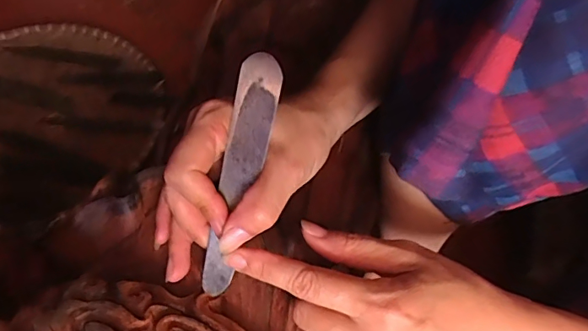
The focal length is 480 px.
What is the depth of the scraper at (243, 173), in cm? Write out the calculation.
Endpoints: (265, 52), (220, 293)
Actual size ≈ 13.3 cm
Apparent size = sqrt((265 - 220)^2 + (293 - 52)^2) = 245 px
Depth = focal length * actual size / apparent size = 480 * 13.3 / 245 = 26.1 cm
